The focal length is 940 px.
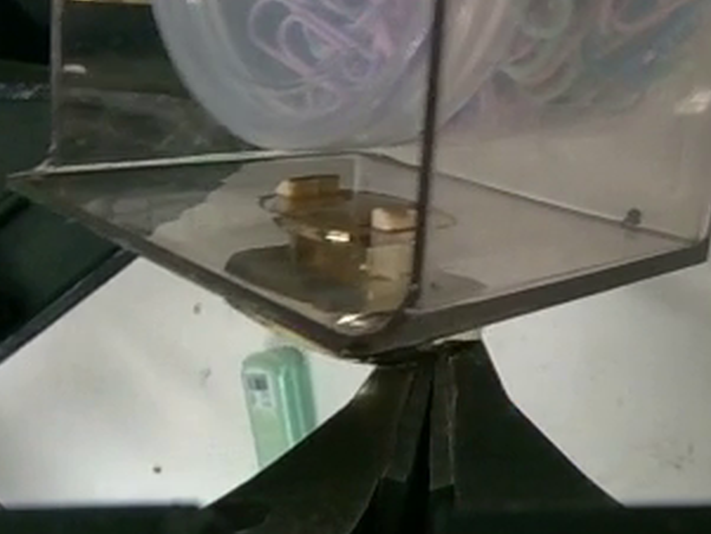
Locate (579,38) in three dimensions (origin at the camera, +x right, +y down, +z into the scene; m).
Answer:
(0.027, -0.028, 0.111)

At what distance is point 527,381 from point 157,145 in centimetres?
13.0

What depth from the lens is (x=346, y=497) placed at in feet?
0.27

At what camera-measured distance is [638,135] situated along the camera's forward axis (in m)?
0.13

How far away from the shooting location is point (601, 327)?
0.786 ft

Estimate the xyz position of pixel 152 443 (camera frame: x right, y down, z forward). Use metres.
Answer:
(-0.090, 0.079, 0.439)

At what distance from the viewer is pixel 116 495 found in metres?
0.47

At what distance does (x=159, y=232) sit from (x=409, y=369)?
0.154 feet

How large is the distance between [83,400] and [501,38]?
42.5 cm

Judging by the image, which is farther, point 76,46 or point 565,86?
point 76,46

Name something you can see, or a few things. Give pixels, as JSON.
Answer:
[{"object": "protruding clear drawer", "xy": [402, 152]}]

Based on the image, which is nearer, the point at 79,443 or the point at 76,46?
the point at 76,46

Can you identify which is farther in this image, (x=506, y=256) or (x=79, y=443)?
(x=79, y=443)

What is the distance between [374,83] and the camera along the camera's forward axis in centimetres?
11.0

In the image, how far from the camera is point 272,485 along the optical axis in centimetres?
8.6

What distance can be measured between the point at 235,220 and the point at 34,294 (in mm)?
76

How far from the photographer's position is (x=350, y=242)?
133mm

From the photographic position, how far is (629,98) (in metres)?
0.12
